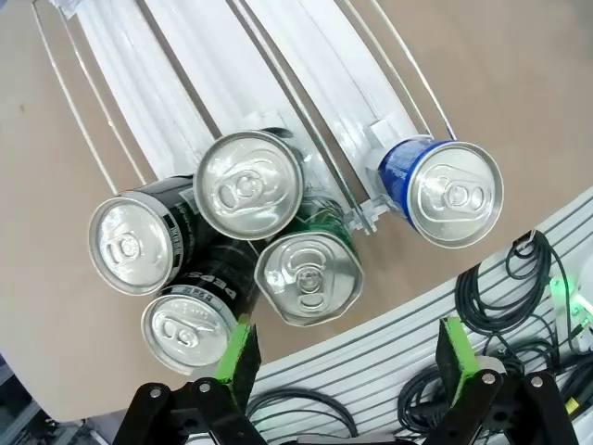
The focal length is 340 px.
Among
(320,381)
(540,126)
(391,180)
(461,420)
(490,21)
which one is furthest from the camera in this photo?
(320,381)

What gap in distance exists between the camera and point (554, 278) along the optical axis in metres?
0.43

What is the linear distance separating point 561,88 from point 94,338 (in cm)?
61.6

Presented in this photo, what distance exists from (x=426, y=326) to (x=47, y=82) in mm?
615

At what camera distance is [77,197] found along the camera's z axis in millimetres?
312

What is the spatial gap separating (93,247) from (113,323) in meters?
0.24

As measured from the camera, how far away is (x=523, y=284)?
1.444 ft

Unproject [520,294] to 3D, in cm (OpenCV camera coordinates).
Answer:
(35.7, 10.8, 44.5)

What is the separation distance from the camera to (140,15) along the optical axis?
25.4cm

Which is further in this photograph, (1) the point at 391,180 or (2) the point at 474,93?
(2) the point at 474,93

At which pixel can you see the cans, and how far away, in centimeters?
[248,184], 15.1 centimeters

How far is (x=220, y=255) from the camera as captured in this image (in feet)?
0.69

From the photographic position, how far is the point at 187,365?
0.575 feet

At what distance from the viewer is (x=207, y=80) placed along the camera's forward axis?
0.27 metres

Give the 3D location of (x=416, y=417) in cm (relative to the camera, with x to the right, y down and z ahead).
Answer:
(21.2, 33.7, 50.1)

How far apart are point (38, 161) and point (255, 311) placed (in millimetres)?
307

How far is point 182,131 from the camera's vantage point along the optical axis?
27.9cm

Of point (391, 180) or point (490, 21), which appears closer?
point (391, 180)
